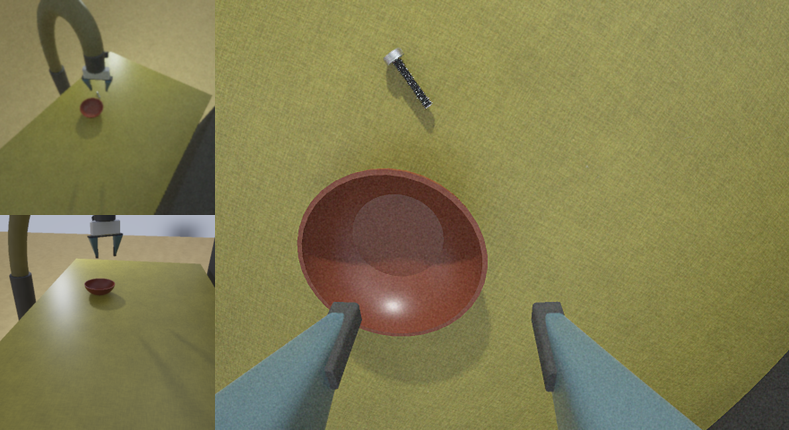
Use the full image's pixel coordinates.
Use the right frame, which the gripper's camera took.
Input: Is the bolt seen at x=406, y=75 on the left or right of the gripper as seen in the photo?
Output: left
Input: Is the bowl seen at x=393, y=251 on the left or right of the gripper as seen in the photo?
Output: left
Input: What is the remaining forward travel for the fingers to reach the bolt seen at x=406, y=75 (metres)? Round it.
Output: 0.11 metres
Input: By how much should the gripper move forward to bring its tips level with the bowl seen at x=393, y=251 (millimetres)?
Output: 117 millimetres
